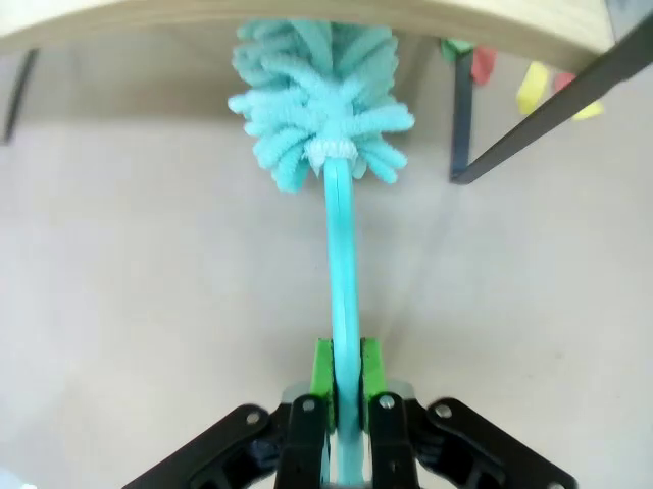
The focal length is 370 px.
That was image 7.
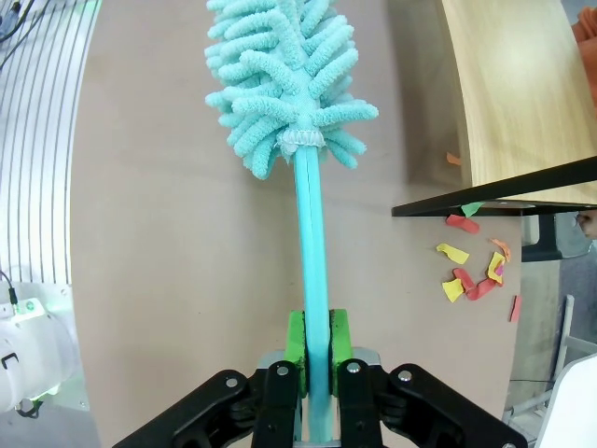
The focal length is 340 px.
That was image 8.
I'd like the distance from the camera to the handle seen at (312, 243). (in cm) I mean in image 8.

12.4 cm.

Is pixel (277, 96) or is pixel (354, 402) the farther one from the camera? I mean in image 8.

Pixel (277, 96).

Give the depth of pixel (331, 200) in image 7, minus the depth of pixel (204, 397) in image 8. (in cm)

3.4 cm.

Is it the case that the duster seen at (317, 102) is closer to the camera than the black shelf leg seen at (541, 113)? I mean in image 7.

No.

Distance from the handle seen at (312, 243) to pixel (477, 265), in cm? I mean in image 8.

35.5 cm.

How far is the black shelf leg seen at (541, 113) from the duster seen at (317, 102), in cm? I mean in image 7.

7.6 cm.

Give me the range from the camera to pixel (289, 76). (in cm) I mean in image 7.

12.6 cm.

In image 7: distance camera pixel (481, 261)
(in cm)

22.1 cm.

